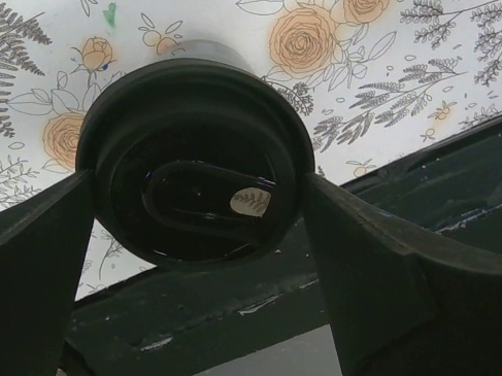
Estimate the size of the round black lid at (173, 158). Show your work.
Physical size ≈ 8.2 cm
Endpoints: (81, 128), (298, 199)
Apparent size = √((298 − 81)² + (199 − 128)²) = 228 px
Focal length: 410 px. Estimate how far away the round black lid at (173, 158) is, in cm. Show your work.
Distance = focal length × physical size ÷ apparent size = 410 × 8.2 ÷ 228 = 14.7 cm
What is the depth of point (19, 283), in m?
0.091
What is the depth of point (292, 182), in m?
0.142
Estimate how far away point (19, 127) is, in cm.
24.0
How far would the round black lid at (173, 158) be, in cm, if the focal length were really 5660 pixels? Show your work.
Distance = focal length × physical size ÷ apparent size = 5660 × 8.2 ÷ 228 = 203.6 cm
